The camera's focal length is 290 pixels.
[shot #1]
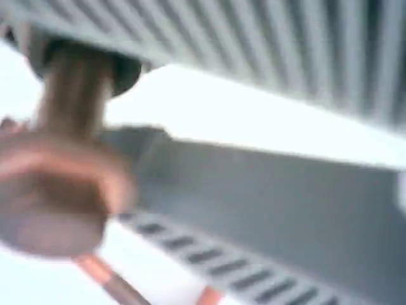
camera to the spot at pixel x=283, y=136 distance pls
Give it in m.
0.304 m

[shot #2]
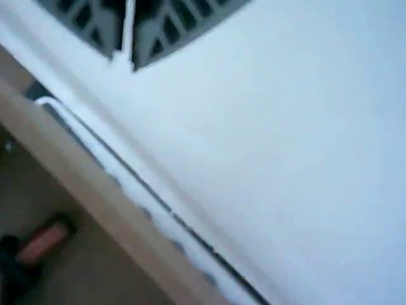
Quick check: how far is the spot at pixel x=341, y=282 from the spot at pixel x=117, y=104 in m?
0.248 m

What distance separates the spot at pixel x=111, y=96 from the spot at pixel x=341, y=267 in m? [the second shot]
0.247 m

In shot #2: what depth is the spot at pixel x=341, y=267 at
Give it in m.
0.258 m

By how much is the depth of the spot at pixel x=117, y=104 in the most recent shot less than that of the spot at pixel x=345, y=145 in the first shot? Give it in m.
0.068 m

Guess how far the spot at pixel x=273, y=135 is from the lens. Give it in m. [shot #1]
0.304 m

